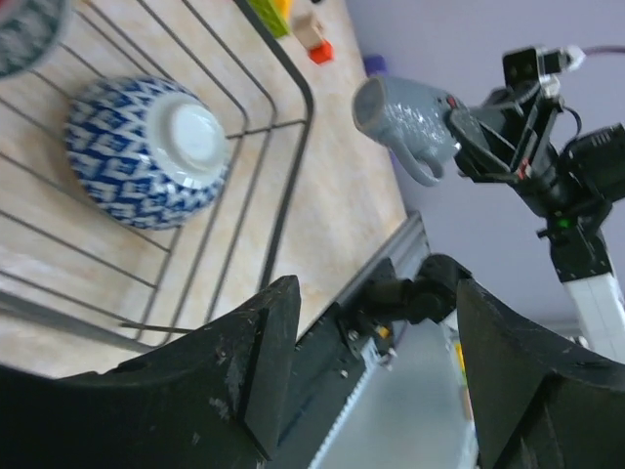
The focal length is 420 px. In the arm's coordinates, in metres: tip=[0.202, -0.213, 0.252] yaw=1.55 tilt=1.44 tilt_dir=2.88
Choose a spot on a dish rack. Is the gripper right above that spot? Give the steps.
Dish rack: pixel (168, 29)
Spot straight below the gripper: (34, 342)
Offset right in the image: about 0.019 m
Offset up in the image: about 0.284 m
Image right, in the arm's axes = (cos(yaw), sin(yaw)) = (cos(1.55), sin(1.55)) = (0.021, 1.000)
Image up, in the arm's axes = (-sin(yaw), cos(yaw)) = (-1.000, 0.021)
Move = offset right * image right + offset up * image up = 0.019 * (0.021, 1.000) + 0.284 * (-1.000, 0.021) = (-0.284, 0.025) m
Goal = tip + move = (0.202, -0.213) + (-0.284, 0.025) = (-0.082, -0.188) m
Distance to move = sqrt((-0.284)^2 + 0.025^2) = 0.285 m
Lined up (within 0.02 m)? 0.285 >= 0.02, so no
